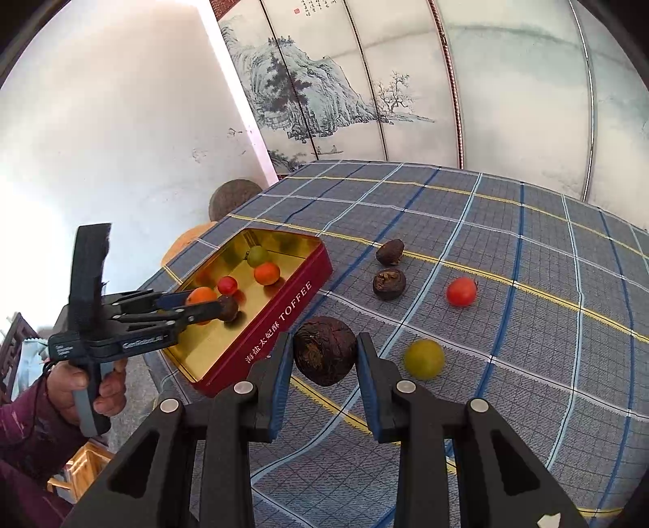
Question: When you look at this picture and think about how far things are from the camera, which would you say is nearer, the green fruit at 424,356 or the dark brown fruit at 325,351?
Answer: The dark brown fruit, it seems.

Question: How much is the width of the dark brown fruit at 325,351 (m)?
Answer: Best guess: 0.031 m.

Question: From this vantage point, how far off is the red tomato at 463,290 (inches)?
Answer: It's 9.0 in away.

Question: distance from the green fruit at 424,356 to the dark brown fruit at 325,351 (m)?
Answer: Straight line: 0.119 m.

